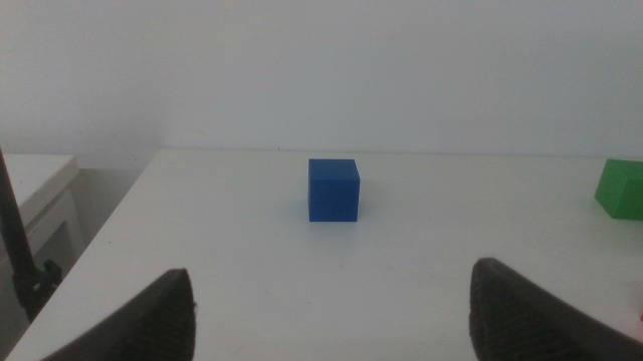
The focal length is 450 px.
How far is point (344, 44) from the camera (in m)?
0.59
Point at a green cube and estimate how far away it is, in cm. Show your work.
Pixel: (621, 188)
Edges: (618, 159), (618, 219)
Span in the image = 219 - 159 = 60 px
True span ≈ 7.0 cm
Distance = focal length * true span / span in the image = 450 * 7.0 / 60 = 52.5 cm
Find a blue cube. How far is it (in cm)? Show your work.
Pixel: (334, 189)
Edges: (334, 159), (334, 221)
Span in the image = 221 - 159 = 62 px
True span ≈ 7.0 cm
Distance = focal length * true span / span in the image = 450 * 7.0 / 62 = 50.8 cm
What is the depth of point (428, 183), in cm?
57.8
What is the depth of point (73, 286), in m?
0.39
